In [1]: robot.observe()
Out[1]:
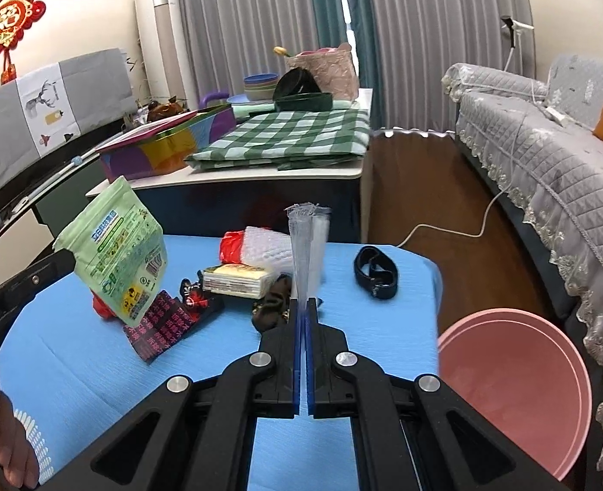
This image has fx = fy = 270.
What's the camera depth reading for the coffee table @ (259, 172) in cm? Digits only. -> 33.2
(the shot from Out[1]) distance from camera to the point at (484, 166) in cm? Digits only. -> 91.8
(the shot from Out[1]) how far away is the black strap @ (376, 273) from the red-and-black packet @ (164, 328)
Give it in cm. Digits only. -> 23.9
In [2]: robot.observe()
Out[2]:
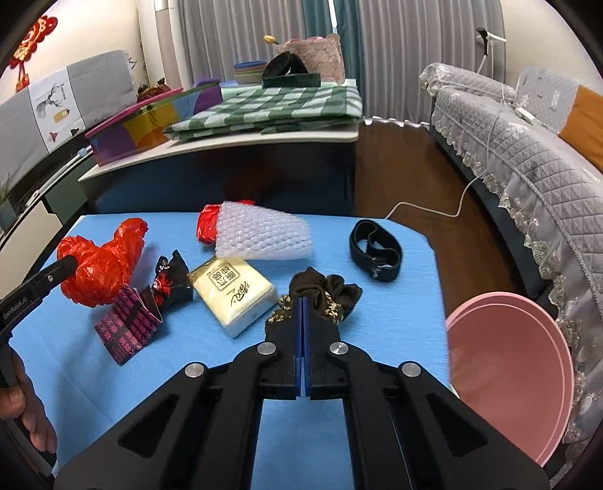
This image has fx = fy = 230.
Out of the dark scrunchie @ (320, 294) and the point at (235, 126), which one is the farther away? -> point at (235, 126)
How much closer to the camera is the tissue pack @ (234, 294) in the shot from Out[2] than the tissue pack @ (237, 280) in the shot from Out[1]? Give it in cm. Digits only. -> 8.7
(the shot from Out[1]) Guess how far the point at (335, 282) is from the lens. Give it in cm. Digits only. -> 30.2
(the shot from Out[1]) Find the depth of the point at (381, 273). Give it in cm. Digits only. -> 27.1
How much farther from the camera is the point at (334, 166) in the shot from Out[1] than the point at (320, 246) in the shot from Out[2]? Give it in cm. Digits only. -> 6.9
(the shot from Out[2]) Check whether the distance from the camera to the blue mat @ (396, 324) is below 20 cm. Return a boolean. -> True
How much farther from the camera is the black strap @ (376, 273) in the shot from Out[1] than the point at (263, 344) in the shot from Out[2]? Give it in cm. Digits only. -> 19.3
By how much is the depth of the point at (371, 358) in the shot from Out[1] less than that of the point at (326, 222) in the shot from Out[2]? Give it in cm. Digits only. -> 4.8
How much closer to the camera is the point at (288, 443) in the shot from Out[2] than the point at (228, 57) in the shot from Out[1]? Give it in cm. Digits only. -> 165.7
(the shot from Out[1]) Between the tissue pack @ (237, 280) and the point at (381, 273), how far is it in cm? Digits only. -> 14.9
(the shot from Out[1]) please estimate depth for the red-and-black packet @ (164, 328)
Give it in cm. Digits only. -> 25.6
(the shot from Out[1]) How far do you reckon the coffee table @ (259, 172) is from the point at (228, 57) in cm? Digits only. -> 214.8
